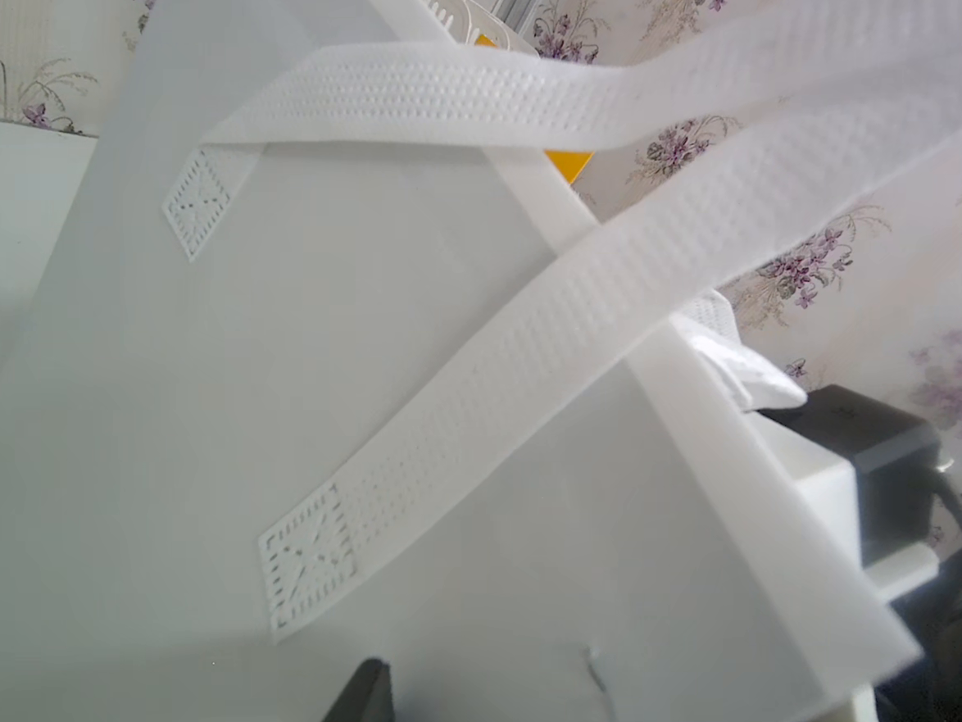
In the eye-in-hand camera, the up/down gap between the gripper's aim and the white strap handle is 8.9 centimeters up.
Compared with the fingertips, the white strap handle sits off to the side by 4.9 centimeters right.
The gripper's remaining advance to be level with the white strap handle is 1.8 centimeters.
